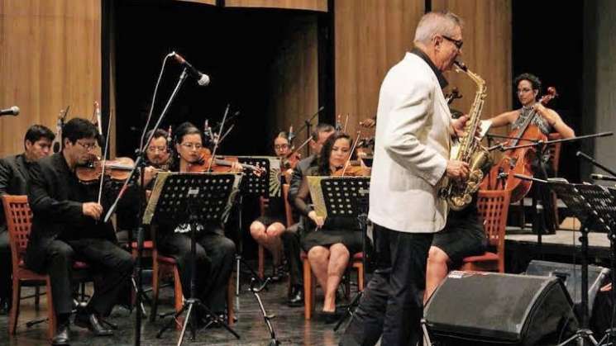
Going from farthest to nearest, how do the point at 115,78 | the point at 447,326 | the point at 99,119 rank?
the point at 115,78 > the point at 99,119 > the point at 447,326

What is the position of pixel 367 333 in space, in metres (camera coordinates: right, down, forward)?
(0.28, 0.74, 4.34)

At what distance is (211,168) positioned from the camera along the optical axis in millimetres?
6914

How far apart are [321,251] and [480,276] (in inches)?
76.9

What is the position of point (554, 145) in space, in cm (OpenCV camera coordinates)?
(217, -24, 824)

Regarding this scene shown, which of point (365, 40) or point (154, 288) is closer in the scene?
point (154, 288)

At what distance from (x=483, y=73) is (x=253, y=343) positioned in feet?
19.2

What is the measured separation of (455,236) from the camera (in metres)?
6.27

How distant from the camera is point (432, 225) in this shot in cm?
414

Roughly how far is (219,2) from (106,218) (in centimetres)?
467

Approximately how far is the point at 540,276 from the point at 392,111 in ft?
5.86

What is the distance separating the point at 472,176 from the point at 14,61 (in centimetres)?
544

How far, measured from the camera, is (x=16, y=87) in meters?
8.58

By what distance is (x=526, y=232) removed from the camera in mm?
8258

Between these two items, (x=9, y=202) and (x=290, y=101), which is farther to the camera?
(x=290, y=101)

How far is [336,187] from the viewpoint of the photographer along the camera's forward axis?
6.28 meters

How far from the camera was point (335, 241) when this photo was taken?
6.80 m

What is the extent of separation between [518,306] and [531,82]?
3758 millimetres

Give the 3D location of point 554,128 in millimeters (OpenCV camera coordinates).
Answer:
(2112, -383, 8016)

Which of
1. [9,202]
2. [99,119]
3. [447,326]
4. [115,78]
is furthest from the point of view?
[115,78]

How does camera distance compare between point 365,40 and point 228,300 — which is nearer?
point 228,300

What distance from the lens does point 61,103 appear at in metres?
8.72

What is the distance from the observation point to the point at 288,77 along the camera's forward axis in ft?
36.9
